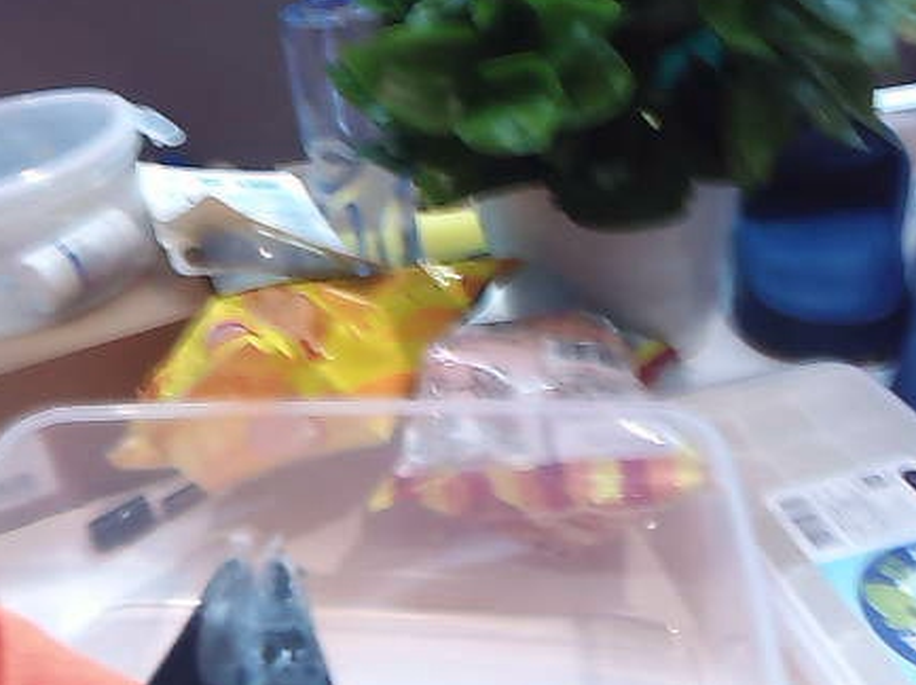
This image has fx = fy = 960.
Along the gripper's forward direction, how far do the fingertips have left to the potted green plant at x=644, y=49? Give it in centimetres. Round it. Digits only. 31
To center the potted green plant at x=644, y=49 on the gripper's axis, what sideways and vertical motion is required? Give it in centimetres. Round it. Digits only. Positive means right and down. [13, 7]
